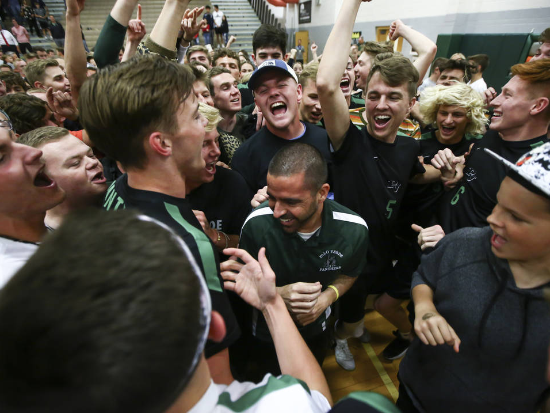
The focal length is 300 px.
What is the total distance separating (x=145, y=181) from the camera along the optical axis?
4.38 ft

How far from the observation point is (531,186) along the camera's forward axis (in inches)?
42.6

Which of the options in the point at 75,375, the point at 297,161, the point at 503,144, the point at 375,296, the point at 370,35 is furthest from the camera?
the point at 370,35

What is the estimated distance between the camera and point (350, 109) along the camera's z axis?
13.3 ft

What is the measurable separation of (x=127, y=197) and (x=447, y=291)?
60.7 inches

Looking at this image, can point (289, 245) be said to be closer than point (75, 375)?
No

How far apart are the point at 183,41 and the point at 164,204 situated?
2.84 m

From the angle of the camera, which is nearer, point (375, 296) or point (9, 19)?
point (375, 296)

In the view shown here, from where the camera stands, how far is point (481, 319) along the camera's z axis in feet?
4.17

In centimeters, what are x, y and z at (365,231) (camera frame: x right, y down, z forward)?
(60, 16, 195)

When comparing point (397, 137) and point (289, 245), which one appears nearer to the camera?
point (289, 245)

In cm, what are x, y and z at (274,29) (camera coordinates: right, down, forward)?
(-1, -238, 397)

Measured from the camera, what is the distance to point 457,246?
4.59 feet

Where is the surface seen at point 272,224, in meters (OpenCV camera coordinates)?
(-0.01, 0.11, 1.86)

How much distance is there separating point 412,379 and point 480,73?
20.5 feet

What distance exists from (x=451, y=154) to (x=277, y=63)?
5.10 ft

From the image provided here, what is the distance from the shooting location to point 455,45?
9.92 m

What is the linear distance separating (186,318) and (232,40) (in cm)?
968

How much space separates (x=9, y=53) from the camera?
10457 millimetres

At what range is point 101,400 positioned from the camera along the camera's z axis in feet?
1.67

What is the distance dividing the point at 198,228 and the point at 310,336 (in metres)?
1.17

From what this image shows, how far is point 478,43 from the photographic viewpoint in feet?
30.2

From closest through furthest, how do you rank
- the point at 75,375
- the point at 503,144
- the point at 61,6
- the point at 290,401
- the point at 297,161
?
the point at 75,375 → the point at 290,401 → the point at 297,161 → the point at 503,144 → the point at 61,6
